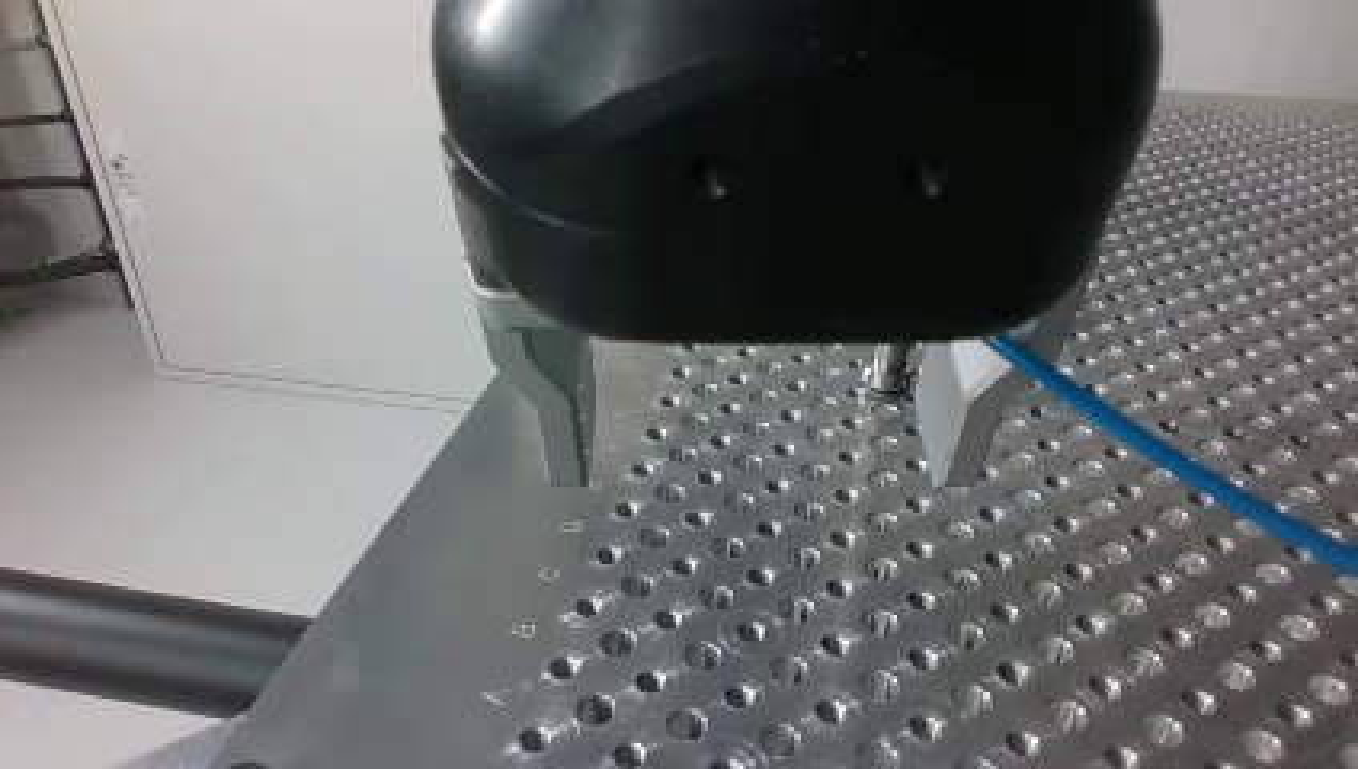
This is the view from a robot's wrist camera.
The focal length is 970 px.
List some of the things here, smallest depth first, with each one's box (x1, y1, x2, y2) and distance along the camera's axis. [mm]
- black tube: [0, 570, 307, 718]; 264 mm
- white panel: [54, 0, 490, 401]; 1434 mm
- black tube: [0, 176, 93, 192]; 1700 mm
- black tube: [0, 250, 119, 288]; 1764 mm

